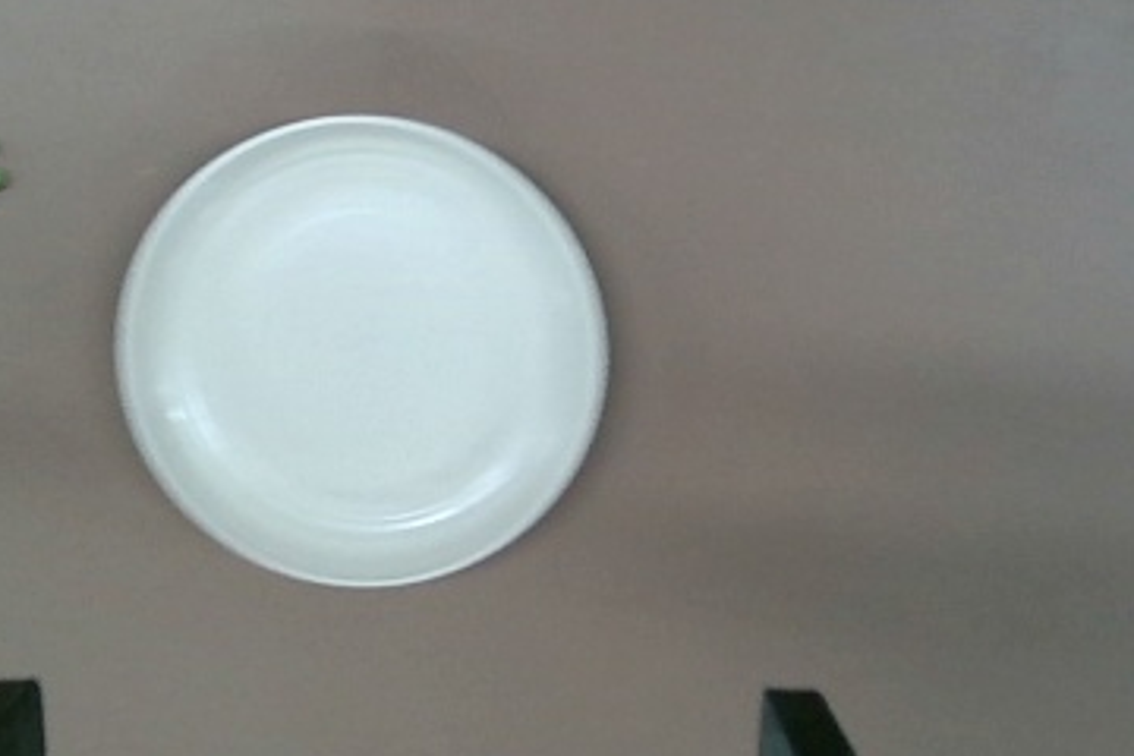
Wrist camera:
- the plate at (363, 354)_width (cm): 20.1
